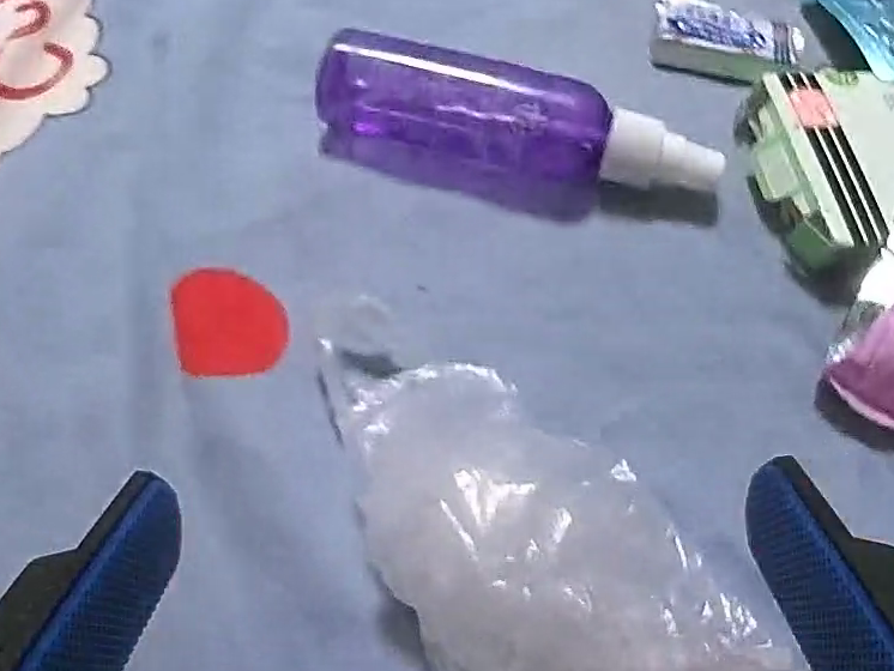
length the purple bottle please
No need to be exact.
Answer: 127 mm
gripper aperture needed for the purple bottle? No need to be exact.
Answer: 33 mm
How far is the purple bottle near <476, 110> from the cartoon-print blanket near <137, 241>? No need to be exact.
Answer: 112 mm
